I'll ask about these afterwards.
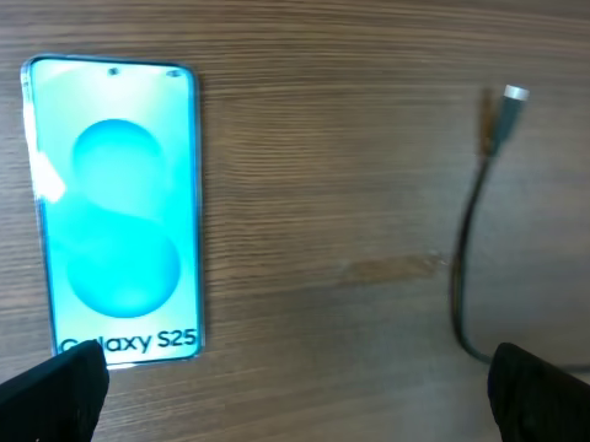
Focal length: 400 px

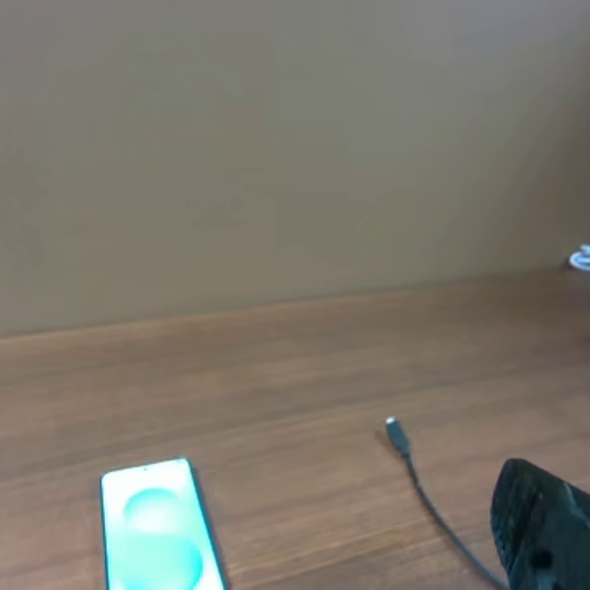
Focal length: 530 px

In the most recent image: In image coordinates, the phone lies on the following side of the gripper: left.
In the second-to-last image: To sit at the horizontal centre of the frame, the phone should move right.
